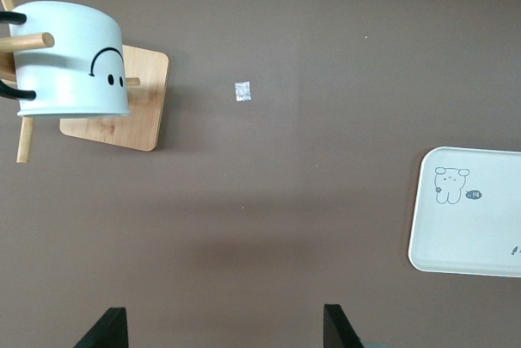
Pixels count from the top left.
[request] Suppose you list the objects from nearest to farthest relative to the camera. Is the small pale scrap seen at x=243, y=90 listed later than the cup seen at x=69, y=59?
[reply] Yes
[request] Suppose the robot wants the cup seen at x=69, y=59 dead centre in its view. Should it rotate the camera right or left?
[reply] Left
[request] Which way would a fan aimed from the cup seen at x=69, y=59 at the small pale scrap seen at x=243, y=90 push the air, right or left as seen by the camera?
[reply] Right
